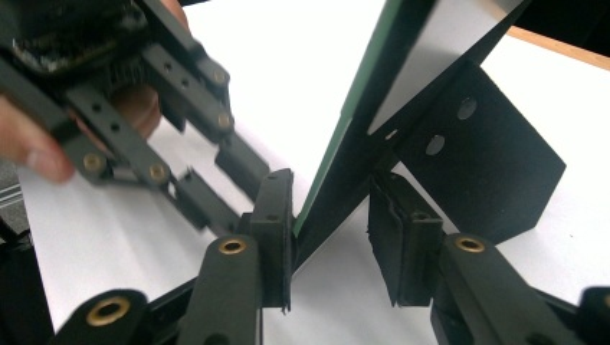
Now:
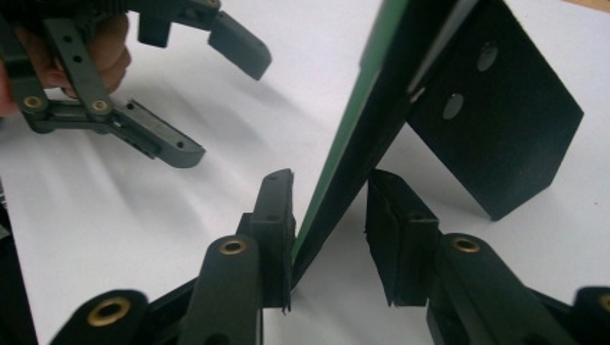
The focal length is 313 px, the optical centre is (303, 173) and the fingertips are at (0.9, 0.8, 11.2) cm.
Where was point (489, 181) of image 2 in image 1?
[471, 215]
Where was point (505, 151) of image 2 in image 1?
[486, 189]
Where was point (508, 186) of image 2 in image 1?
[490, 221]
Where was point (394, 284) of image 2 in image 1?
[398, 284]
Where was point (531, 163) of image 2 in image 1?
[517, 203]
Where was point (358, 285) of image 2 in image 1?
[361, 287]
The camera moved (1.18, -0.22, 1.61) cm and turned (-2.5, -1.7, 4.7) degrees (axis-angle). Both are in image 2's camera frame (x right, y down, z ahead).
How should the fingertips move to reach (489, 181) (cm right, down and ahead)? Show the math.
Match in image 1: (471, 215)
Lens distortion: small
Without the rotation = (471, 215) rotated by (2.5, 1.7, -4.7) degrees = (485, 187)
Parallax in y = 187 - 181 = 6 px, too small to triangulate
Depth by eye: about 14.1 cm
Right of the camera = (x - centre x) * depth / focal length = (489 - 303) * 14.1 / 313 = 8.4 cm
Down from the camera = (y - centre y) * depth / focal length = (181 - 173) * 14.1 / 313 = 0.4 cm
From the fingertips = (right, down, depth) - fingertips = (8.4, 0.4, 14.1) - (0.9, 0.8, 11.2) = (7.5, -0.4, 2.9) cm
Would the fingertips close on that exact spot? no
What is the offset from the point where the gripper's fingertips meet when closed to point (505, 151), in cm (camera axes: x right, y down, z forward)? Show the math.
Match in image 1: (486, 189)
Lens distortion: small
Without the rotation = (486, 189) rotated by (2.5, 1.7, -4.7) degrees = (499, 160)
Parallax in y = 160 - 151 = 9 px, too small to triangulate
Depth by eye: about 13.6 cm
Right of the camera = (x - centre x) * depth / focal length = (505 - 303) * 13.6 / 313 = 8.8 cm
Down from the camera = (y - centre y) * depth / focal length = (151 - 173) * 13.6 / 313 = -1.0 cm
From the fingertips = (right, down, depth) - fingertips = (8.8, -1.0, 13.6) - (0.9, 0.8, 11.2) = (7.9, -1.8, 2.4) cm
Would the fingertips close on that exact spot? no
